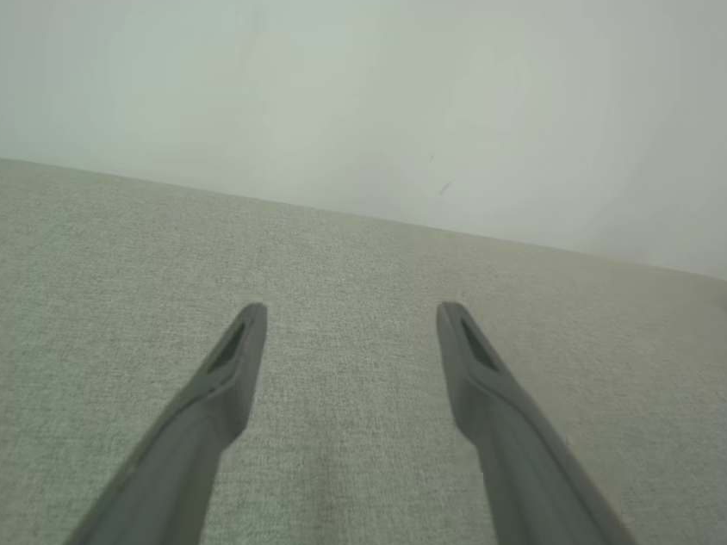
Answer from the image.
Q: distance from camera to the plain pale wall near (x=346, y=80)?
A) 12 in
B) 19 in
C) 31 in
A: B
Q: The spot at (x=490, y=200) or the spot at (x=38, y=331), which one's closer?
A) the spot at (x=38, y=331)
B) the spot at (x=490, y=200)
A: A
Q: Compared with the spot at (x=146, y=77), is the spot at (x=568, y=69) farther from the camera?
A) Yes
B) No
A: A
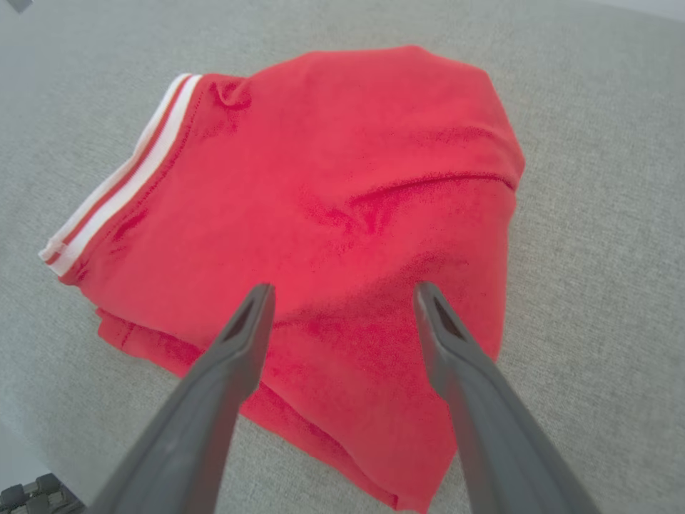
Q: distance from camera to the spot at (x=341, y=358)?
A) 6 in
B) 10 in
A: A
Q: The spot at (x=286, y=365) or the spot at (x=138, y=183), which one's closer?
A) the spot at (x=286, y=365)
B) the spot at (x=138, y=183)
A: A
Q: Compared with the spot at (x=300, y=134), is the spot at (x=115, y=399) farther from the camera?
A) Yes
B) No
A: A
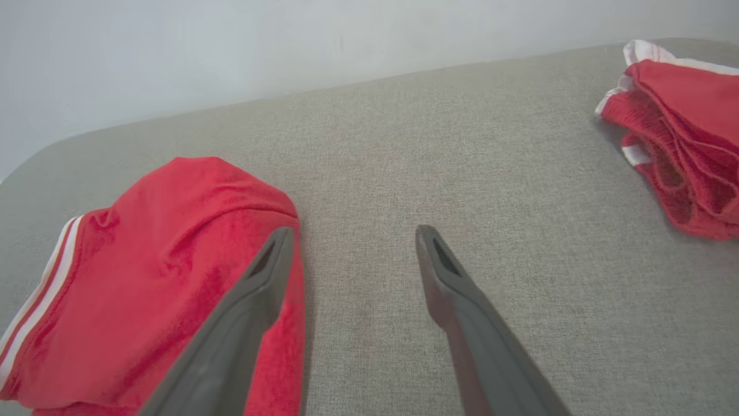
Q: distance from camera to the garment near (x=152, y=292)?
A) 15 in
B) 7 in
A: B
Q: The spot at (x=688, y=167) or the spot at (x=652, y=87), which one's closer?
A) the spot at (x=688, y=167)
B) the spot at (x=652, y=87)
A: A
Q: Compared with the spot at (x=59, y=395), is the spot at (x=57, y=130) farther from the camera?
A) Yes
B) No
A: A
